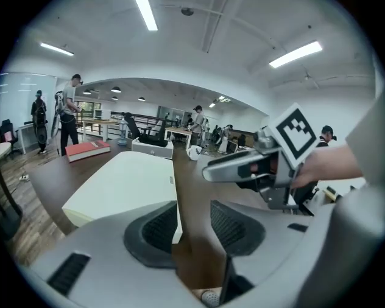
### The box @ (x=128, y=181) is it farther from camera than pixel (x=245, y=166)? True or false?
True

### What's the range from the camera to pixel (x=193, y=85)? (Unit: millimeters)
About 2265 mm

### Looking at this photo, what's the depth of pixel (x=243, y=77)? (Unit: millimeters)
About 2155 mm

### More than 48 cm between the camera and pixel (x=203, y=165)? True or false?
True

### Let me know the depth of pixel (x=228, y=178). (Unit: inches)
About 5.1 in

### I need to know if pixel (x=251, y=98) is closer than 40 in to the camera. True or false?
False

